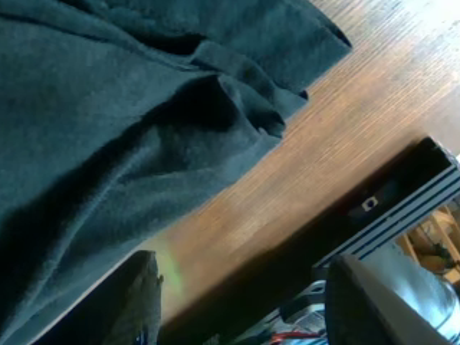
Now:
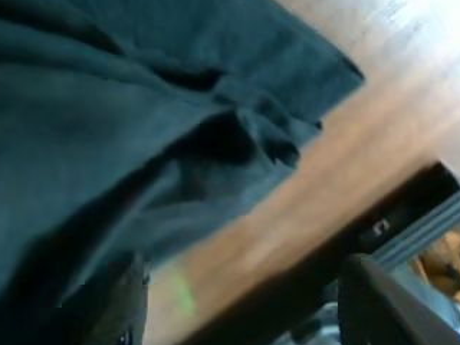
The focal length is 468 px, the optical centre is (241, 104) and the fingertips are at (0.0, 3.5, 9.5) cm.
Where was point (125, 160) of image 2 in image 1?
[102, 127]
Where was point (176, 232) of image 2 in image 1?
[157, 205]
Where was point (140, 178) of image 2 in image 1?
[118, 147]
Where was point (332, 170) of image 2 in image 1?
[320, 143]
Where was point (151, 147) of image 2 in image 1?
[130, 114]
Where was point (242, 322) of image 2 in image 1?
[231, 300]
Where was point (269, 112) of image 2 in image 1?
[252, 80]
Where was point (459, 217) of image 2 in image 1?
[448, 195]
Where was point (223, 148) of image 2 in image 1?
[205, 116]
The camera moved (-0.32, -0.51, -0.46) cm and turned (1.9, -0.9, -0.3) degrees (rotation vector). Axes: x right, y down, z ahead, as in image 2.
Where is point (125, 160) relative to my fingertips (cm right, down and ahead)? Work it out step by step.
In image 1: (102, 127)
Lens distortion: small
Without the rotation = (102, 127) rotated by (-1.9, 0.9, 0.3) degrees = (110, 142)
Shift in y = 142 - 160 = -18 px
Pixels from centre = 142 - 104 = 38 px
Depth = (focal length * move down - pixels from centre * move ahead) / shift = (468 * (-0.51) - 38 * (-0.46)) / (-18) = (-238.68 - (-17.48)) / (-18) = -221.2 / (-18) = 12.3 cm
Right of the camera = (x - centre x) * depth / focal length = (125 - 241) * 12.3 / 468 = -3.0 cm
Down from the camera = (y - centre y) * depth / focal length = (160 - 104) * 12.3 / 468 = 1.5 cm
Offset = (right, down, depth) - fingertips = (-3.0, 1.5, 12.3) - (0.0, 3.5, 9.5) = (-3.0, -2.0, 2.8) cm
Between the fingers? no
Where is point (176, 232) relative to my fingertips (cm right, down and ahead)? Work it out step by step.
In image 1: (157, 205)
Lens distortion: small, but there's too little parallax to triangulate reliably
Depth by eye: about 14.8 cm
Right of the camera = (x - centre x) * depth / focal length = (176 - 241) * 14.8 / 468 = -2.1 cm
Down from the camera = (y - centre y) * depth / focal length = (232 - 104) * 14.8 / 468 = 4.0 cm
Offset = (right, down, depth) - fingertips = (-2.1, 4.0, 14.8) - (0.0, 3.5, 9.5) = (-2.1, 0.5, 5.3) cm
Between the fingers? no
